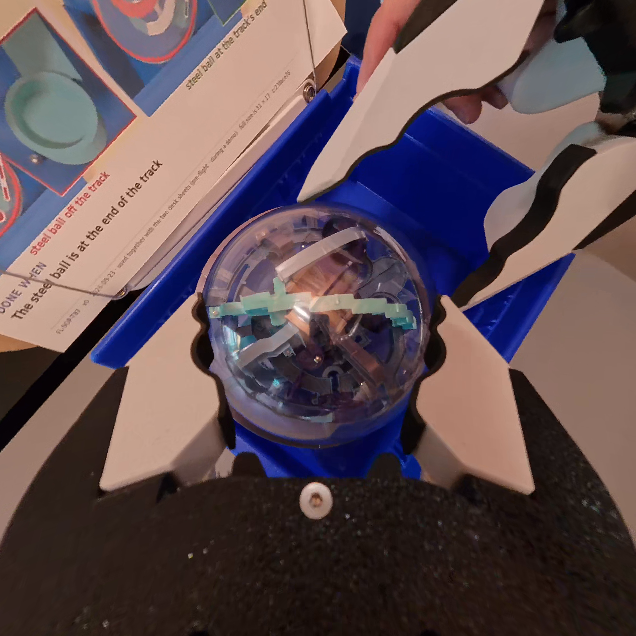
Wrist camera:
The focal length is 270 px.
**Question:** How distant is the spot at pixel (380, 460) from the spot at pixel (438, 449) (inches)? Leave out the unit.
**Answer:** 0.6

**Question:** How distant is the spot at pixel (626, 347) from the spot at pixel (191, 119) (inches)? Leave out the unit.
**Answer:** 17.1

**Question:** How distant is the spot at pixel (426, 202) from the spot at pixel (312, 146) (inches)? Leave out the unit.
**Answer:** 4.7

